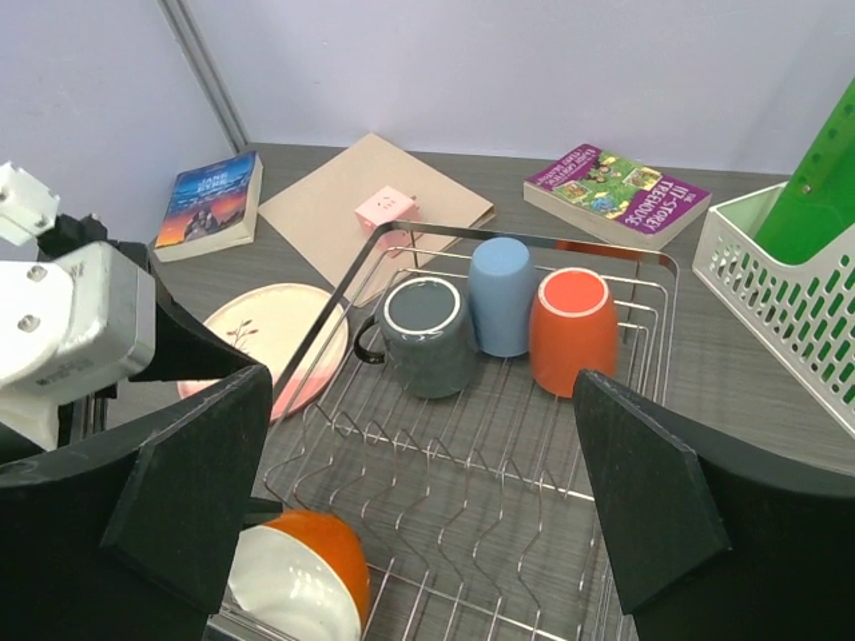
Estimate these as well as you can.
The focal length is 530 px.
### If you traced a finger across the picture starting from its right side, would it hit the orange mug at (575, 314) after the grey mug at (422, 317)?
no

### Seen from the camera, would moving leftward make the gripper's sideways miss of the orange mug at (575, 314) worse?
yes

